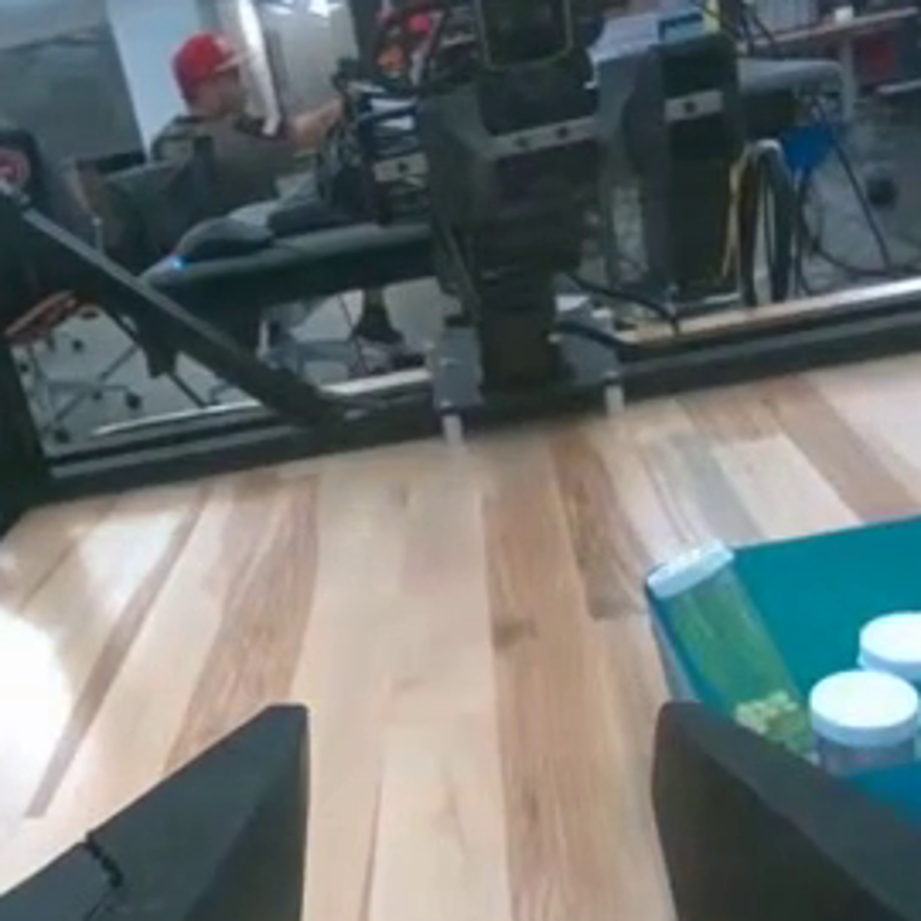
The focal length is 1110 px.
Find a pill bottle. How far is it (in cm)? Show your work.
Pixel: (864, 704)
Opposite edges: (810, 721), (919, 721)
Size in pixels = 919 - 810 = 109 px
True size ≈ 2.6 cm
Distance = focal length × true size / size in pixels = 1110 × 2.6 / 109 = 26.5 cm
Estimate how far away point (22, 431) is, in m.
0.780
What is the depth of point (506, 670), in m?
0.460
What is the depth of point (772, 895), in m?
0.081
